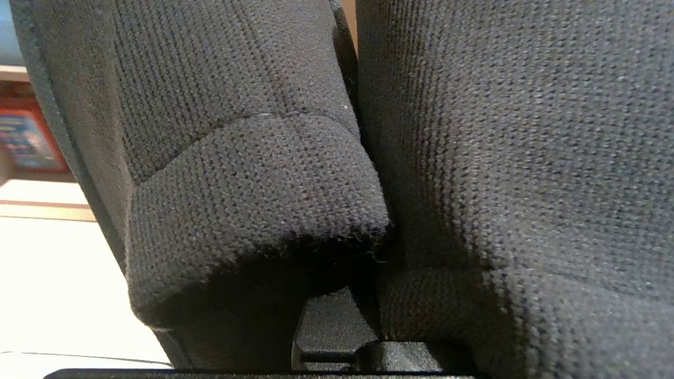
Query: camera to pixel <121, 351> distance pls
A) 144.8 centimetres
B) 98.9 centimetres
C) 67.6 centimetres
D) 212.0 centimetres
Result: C
